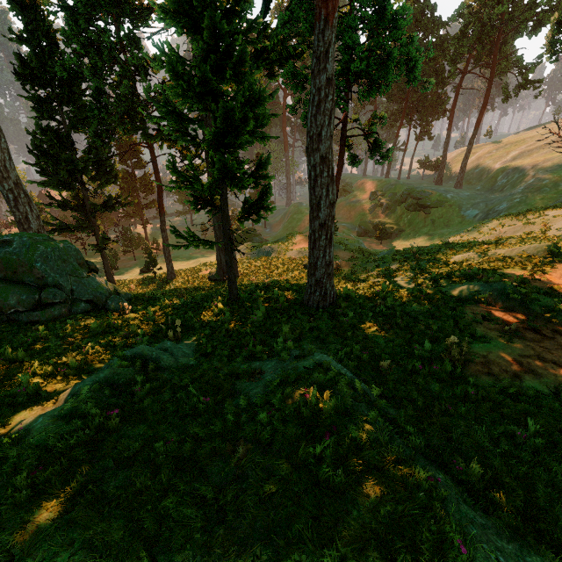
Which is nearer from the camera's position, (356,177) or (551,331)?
(551,331)

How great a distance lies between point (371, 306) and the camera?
34.9 feet

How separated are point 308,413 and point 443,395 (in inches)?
118

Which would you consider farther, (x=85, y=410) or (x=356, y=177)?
(x=356, y=177)

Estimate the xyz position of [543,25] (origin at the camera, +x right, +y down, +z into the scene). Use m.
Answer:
(35.42, -34.47, 37.97)

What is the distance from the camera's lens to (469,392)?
558 centimetres

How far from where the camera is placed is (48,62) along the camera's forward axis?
22094 mm

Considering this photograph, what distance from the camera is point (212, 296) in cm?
1529

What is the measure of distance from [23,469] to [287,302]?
9455 mm

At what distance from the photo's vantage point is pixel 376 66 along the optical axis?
50.5ft

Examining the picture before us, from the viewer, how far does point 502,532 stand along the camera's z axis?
321 centimetres

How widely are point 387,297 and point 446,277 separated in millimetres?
3206

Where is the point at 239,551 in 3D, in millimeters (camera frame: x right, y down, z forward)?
(-391, 2528, 2631)

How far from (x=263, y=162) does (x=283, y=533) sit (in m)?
12.9

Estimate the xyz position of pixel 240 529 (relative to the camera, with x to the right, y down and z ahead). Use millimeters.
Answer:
(-402, 2445, 2770)

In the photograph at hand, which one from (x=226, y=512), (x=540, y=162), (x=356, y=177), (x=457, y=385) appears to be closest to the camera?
(x=226, y=512)

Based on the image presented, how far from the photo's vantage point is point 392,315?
9273 mm

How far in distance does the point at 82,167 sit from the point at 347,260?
2568 cm

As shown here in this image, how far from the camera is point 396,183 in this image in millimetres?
52531

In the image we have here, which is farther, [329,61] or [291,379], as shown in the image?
[329,61]

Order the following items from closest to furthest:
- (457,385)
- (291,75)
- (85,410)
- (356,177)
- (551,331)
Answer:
(85,410), (457,385), (551,331), (291,75), (356,177)

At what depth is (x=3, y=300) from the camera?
11.1 m

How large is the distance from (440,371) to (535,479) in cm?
248
